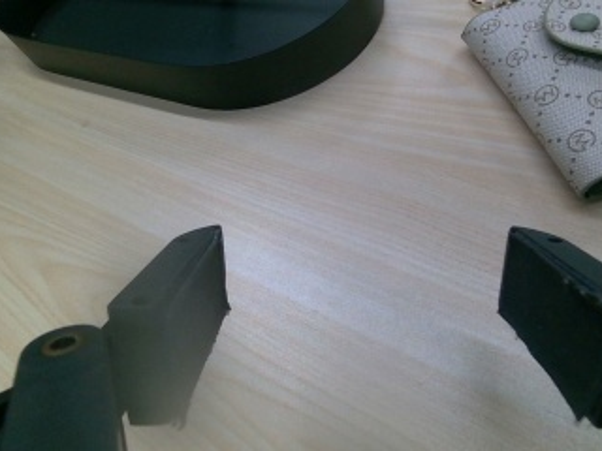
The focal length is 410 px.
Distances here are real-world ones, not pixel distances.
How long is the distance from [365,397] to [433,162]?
0.324ft

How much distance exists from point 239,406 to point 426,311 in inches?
2.85

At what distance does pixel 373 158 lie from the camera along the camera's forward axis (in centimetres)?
18.2

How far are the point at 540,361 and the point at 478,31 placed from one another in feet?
0.521

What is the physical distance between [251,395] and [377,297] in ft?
0.183

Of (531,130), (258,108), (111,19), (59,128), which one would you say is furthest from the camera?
(111,19)

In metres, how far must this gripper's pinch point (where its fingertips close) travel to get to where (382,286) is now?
0.044

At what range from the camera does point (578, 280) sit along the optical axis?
6.9cm

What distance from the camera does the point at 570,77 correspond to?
149 millimetres

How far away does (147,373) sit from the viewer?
0.229 feet

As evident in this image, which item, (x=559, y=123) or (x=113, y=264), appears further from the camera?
(x=113, y=264)

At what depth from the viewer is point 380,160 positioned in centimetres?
18.0

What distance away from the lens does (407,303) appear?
0.144 meters

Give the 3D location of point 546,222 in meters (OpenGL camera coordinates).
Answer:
(0.091, 0.001, -0.145)

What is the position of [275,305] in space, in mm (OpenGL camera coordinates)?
(-10, -31, -158)

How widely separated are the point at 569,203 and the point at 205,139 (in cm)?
17.0

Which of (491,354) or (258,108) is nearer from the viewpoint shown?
(491,354)

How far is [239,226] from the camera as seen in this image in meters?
0.183

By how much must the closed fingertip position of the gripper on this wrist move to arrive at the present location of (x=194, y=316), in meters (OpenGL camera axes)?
(-0.037, -0.012, 0.029)

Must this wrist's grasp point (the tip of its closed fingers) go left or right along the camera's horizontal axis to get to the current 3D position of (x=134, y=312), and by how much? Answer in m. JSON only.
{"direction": "left", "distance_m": 0.042}

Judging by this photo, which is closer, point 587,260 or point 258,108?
point 587,260

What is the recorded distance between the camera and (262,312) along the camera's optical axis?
0.518 ft

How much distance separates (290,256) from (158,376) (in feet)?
0.329

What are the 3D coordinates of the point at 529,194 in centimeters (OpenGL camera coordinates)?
(8.8, 1.2, -15.2)

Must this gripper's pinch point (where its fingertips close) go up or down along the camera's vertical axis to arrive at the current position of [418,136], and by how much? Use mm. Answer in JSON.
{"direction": "up", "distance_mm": 47}

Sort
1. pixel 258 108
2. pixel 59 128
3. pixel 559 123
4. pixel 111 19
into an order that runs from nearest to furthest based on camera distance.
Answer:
1. pixel 559 123
2. pixel 258 108
3. pixel 59 128
4. pixel 111 19

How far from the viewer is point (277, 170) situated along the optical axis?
0.194 m
